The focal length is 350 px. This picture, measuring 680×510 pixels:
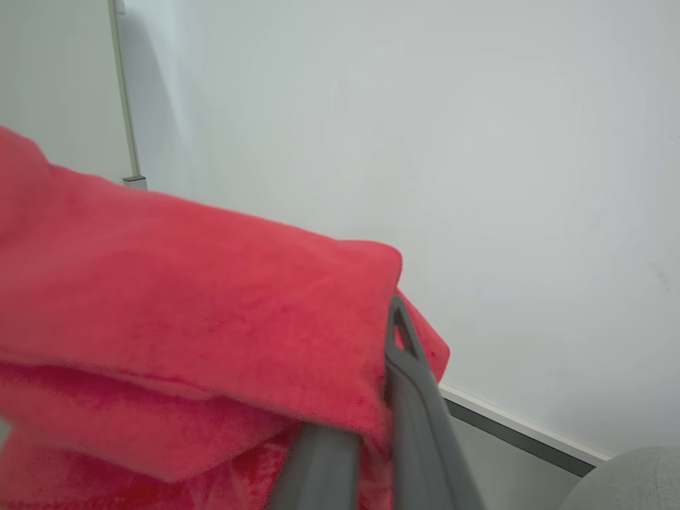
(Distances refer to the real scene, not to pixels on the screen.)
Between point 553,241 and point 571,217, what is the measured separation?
4.6 cm

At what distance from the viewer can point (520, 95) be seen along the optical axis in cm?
48.4

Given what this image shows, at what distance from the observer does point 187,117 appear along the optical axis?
0.788 m

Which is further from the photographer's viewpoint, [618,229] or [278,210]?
[278,210]

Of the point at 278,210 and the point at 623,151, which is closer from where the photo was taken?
the point at 623,151

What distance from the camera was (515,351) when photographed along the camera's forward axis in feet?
1.914

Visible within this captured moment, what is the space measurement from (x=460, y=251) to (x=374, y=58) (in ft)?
1.198

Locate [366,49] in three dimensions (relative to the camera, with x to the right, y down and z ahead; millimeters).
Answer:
(47, -352, 613)

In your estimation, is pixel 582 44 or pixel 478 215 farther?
pixel 478 215

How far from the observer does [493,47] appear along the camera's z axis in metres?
0.490

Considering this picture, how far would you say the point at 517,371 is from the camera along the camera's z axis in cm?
58.1

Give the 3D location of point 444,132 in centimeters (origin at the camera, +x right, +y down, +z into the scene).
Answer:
(17.3, -20.4, 57.0)

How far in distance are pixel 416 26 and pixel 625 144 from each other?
35.6cm

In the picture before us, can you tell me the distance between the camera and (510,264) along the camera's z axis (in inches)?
21.95

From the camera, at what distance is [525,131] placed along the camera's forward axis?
49.2 centimetres

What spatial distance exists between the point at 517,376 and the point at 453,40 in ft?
1.876

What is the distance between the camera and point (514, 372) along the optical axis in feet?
1.924

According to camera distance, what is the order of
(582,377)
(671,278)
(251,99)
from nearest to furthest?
(671,278) → (582,377) → (251,99)

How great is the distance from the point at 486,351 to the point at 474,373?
0.205 ft

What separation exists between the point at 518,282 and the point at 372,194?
12.63 inches

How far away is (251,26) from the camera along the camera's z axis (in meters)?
0.661

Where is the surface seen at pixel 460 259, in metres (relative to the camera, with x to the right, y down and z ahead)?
(0.220, 0.007, 0.612)

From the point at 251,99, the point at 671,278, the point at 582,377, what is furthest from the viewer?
the point at 251,99
